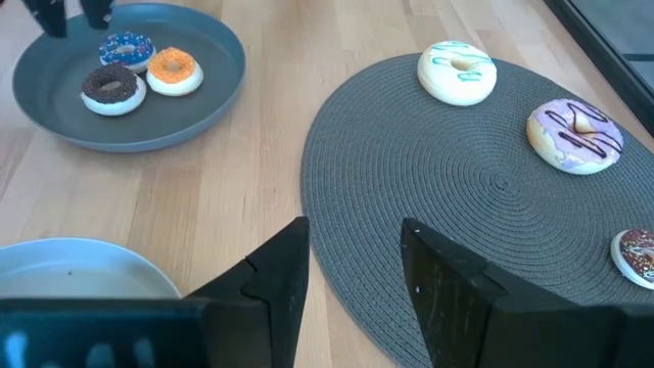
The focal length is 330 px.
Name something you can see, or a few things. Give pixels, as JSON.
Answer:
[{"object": "dark grey plate", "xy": [209, 112]}]

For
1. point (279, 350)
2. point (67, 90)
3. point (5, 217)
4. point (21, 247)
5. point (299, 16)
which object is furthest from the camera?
point (299, 16)

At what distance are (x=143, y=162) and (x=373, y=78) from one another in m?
0.25

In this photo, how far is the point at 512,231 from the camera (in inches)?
10.91

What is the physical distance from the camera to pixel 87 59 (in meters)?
0.33

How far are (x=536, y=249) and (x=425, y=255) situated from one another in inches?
9.35

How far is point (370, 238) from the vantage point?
260 millimetres

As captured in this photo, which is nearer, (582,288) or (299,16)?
(582,288)

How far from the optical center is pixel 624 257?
0.858 ft

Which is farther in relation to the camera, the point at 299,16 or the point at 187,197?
the point at 299,16

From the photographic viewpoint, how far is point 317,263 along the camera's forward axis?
0.25m

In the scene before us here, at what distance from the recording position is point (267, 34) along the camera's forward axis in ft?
1.29

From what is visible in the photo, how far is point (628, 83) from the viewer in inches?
15.77

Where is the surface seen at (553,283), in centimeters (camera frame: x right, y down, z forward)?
(17.5, 7.7, 25.5)

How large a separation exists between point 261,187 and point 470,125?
0.22 m

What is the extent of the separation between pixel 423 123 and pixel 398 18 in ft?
0.64

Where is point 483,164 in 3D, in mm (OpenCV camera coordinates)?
(149, -20, 315)

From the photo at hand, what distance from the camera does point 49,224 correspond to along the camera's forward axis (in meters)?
0.24
